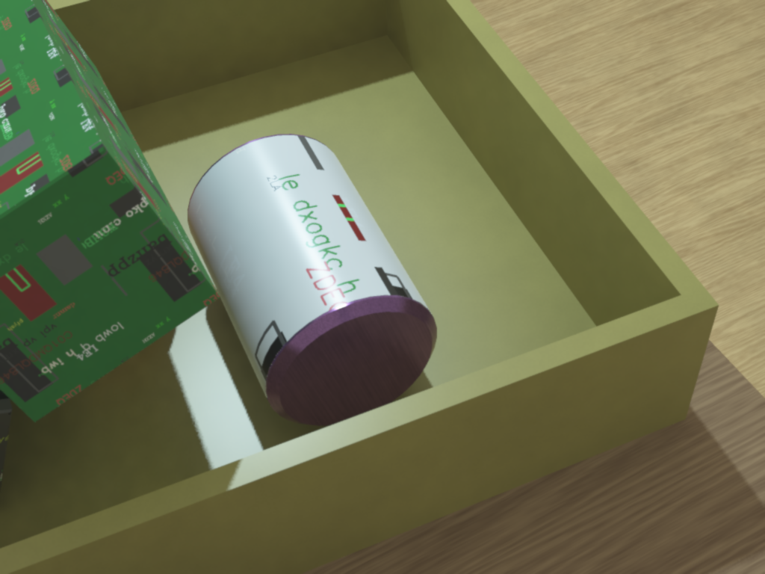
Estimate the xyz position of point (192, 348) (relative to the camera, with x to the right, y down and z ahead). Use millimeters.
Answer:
(-85, 27, 536)

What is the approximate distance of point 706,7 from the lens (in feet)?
6.259

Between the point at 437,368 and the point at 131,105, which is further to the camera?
the point at 131,105

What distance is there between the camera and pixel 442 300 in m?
0.552

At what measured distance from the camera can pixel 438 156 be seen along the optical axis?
2.015 feet

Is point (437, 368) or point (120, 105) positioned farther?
point (120, 105)

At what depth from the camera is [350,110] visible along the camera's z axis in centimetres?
63.9

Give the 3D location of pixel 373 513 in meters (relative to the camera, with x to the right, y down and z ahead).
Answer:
(-0.003, 0.086, 0.456)

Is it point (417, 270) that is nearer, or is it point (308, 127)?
point (417, 270)

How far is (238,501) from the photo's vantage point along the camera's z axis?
412mm

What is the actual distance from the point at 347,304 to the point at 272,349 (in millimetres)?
34

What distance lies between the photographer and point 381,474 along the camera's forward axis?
43.9cm

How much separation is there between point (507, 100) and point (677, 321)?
0.496 feet

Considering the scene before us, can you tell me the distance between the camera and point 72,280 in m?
0.382

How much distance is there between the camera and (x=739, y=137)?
1.707 m

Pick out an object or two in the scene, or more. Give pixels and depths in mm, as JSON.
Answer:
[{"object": "can", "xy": [309, 281], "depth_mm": 464}]

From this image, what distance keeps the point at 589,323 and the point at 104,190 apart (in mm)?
251

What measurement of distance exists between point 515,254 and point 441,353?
6.9cm
